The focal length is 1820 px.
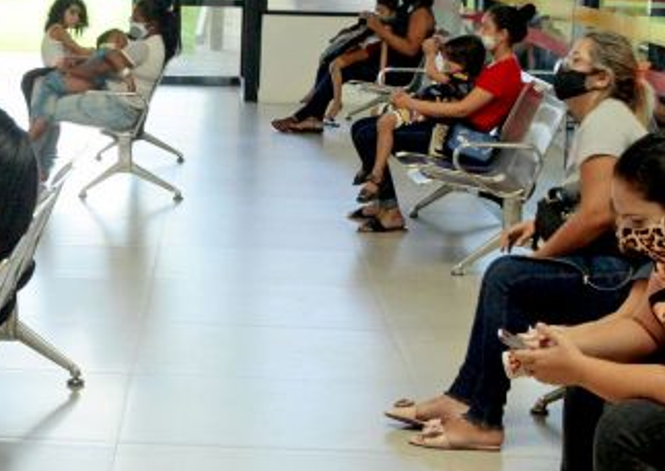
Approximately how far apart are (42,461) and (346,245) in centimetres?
358

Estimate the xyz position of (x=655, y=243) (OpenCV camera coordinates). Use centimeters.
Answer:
(61, 2, 354)

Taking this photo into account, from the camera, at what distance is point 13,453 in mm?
4691

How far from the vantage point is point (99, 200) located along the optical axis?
29.9ft

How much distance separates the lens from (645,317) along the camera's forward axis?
376cm

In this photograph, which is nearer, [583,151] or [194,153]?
[583,151]

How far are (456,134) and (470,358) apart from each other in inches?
140

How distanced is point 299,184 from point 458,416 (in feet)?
16.9

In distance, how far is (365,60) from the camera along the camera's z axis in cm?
1266

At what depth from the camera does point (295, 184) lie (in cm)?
1007

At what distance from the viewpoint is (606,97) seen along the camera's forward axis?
5.63 metres

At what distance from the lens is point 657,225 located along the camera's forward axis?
138 inches

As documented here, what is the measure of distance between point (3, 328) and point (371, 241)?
10.3 feet

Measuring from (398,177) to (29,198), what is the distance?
23.8ft

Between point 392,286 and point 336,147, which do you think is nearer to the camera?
point 392,286

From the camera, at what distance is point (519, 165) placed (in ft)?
25.7

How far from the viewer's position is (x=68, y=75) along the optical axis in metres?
9.42

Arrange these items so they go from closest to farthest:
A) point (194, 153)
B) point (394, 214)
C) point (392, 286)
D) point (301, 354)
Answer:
point (301, 354) → point (392, 286) → point (394, 214) → point (194, 153)

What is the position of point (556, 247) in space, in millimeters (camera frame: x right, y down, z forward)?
(623, 35, 5178)

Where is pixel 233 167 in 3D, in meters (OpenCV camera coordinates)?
(-0.58, -0.40, 10.62)

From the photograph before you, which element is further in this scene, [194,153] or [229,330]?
[194,153]

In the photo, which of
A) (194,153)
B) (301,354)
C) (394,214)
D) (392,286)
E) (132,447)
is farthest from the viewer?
(194,153)

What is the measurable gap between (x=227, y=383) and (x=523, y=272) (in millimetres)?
1083
